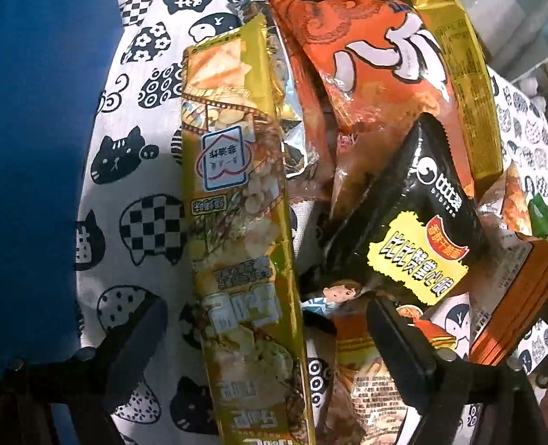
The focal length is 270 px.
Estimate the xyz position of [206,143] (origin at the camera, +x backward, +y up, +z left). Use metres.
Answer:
(-0.100, 0.031, 0.026)

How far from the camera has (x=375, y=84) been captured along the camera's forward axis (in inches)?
4.21

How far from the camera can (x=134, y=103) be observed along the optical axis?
13.6 cm

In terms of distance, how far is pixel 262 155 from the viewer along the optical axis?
0.094 metres

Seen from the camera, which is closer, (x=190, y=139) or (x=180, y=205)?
(x=190, y=139)

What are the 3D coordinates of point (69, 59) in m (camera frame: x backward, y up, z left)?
(-0.078, 0.074, 0.091)

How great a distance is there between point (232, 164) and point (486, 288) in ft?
0.480

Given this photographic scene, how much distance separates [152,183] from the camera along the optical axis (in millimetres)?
125

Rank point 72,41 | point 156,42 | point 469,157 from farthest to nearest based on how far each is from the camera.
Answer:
1. point 469,157
2. point 156,42
3. point 72,41

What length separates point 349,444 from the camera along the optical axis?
3.83 inches

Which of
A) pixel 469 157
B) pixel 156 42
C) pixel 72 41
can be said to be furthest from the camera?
pixel 469 157

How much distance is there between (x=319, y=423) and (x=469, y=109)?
22.2cm

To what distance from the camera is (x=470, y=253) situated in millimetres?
106

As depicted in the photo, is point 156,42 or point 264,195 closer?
point 264,195

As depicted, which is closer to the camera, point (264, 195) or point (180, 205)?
point (264, 195)

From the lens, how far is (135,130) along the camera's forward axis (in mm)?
132

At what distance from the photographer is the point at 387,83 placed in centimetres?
10.3

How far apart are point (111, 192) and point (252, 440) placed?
13.8cm

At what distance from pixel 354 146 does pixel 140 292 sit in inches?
4.97

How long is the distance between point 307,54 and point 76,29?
0.120 metres

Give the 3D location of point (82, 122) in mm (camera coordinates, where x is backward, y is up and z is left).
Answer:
(-109, 53, 100)

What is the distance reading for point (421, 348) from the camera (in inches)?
2.73
